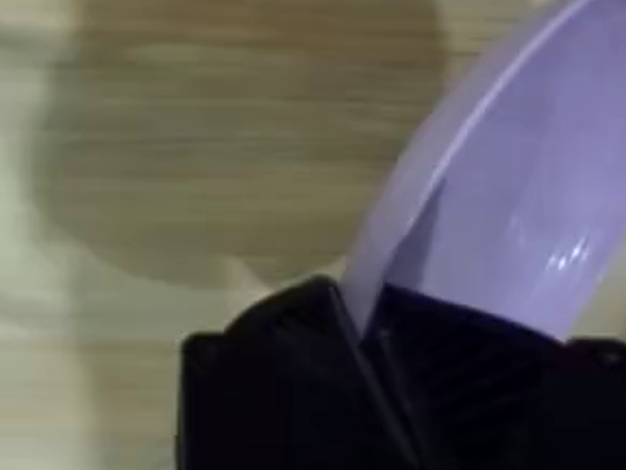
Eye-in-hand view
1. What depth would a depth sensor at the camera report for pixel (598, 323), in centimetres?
45.9 centimeters
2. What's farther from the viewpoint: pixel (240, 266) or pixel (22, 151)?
Pixel (240, 266)
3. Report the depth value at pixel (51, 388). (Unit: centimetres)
36.6 centimeters
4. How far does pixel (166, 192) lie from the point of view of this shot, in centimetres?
35.4 centimeters
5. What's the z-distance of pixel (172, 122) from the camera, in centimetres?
34.4 centimeters
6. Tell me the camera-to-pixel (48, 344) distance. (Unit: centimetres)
35.8 centimeters
